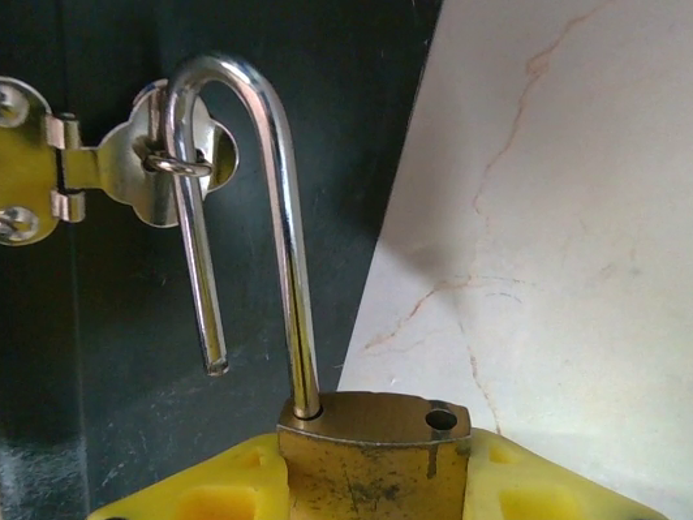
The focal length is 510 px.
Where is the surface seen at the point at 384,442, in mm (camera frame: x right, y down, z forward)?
(6, 27, 74)

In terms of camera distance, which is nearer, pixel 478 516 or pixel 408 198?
pixel 478 516

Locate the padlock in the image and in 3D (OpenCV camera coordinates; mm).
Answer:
(374,469), at (4, 31, 75)

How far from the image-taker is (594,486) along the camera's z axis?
69mm

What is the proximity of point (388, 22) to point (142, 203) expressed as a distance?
56mm

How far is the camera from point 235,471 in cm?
7.6

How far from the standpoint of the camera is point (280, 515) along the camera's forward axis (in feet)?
0.21

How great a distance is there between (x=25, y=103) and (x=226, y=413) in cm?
8.0

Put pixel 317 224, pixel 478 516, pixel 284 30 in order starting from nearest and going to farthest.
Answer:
pixel 478 516
pixel 284 30
pixel 317 224

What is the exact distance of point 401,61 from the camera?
0.10 m

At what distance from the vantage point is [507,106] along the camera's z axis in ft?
0.32

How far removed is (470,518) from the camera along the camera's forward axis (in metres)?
0.06

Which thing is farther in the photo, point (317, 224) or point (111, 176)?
point (317, 224)

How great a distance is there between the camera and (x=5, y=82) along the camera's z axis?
6.4 centimetres

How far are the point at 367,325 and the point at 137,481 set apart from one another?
6.6cm

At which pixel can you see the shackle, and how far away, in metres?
[279, 201], 0.070 metres

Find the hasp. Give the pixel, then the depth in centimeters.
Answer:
(37,163), 6.8 centimeters

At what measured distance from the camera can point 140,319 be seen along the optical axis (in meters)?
0.09

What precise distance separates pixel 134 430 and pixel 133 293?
1.36 inches

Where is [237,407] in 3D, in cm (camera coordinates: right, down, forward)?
(-2.6, 3.5, 12.3)
